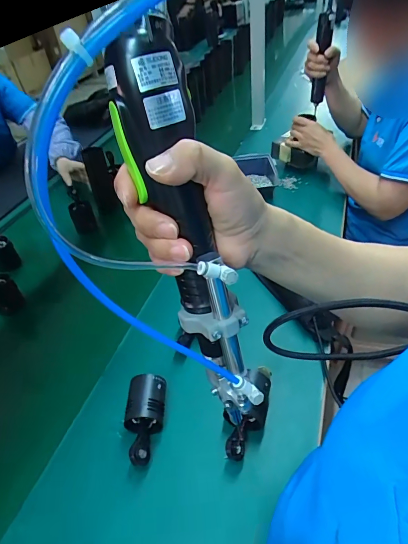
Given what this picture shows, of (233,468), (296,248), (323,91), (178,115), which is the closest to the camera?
(178,115)

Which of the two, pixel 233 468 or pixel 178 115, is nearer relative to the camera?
pixel 178 115

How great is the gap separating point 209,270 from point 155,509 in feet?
1.243

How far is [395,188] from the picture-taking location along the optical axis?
783 mm

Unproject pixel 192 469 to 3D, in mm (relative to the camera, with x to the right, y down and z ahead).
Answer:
(-15, 259, 469)

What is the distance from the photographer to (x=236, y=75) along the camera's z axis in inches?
66.86

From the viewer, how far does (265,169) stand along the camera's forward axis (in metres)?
0.992

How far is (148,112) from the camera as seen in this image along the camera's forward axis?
19.7cm

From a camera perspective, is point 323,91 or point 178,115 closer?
point 178,115

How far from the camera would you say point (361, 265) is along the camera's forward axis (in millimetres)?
297

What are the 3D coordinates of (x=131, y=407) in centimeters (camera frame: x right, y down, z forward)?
(-9.8, 18.3, 48.5)

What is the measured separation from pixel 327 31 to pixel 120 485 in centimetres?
98.6

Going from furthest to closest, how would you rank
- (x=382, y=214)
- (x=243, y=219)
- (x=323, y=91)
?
(x=323, y=91) > (x=382, y=214) > (x=243, y=219)

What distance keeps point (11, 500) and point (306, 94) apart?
176.0 cm

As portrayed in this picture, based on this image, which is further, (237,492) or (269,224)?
(237,492)

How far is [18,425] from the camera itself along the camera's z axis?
69.0 centimetres

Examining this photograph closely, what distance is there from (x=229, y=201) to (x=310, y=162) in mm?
854

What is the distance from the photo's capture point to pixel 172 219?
0.722ft

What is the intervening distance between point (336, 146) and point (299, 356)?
0.760 meters

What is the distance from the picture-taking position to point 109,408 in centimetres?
53.9

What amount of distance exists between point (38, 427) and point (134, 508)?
361mm

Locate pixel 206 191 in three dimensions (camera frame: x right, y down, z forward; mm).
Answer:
(1, -50, 225)

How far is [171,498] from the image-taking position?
1.458 feet
